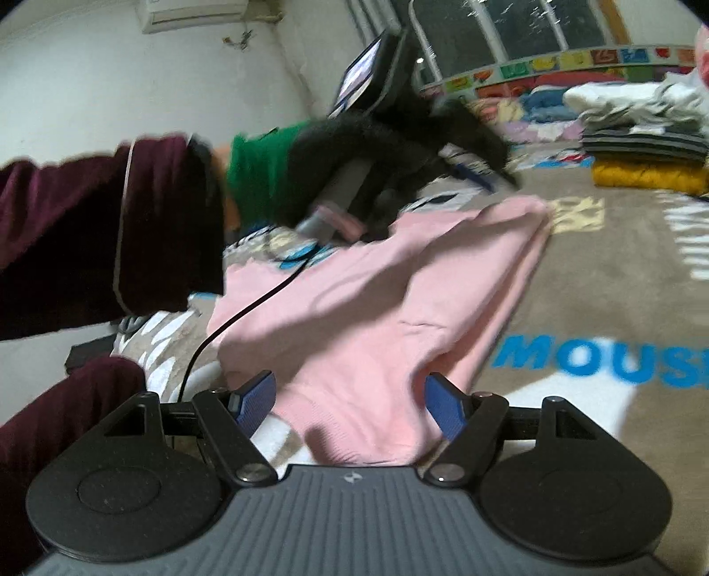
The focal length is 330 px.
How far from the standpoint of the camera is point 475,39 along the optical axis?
1269 millimetres

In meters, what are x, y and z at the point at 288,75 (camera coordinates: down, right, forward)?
(-1.719, -0.476, 2.089)

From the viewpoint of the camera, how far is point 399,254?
346mm

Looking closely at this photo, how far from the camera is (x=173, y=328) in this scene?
1.434 ft

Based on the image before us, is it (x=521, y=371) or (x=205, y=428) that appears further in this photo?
(x=521, y=371)

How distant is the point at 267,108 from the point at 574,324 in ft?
7.90

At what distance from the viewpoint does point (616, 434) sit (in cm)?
9.4

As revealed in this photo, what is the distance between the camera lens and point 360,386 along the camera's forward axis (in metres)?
0.19

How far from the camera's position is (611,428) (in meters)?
0.10

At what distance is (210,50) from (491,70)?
1840 mm

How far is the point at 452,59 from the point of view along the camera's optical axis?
4.672 feet

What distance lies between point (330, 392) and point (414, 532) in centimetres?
15.7

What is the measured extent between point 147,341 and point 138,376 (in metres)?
0.12

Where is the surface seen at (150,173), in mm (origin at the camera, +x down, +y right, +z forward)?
(-79, -126, 169)

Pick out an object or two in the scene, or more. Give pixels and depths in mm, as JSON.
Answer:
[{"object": "soft pink knit garment", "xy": [377, 319], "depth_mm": 249}]

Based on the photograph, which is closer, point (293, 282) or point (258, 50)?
point (293, 282)

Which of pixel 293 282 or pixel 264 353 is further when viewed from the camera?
pixel 293 282

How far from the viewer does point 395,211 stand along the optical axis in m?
0.23
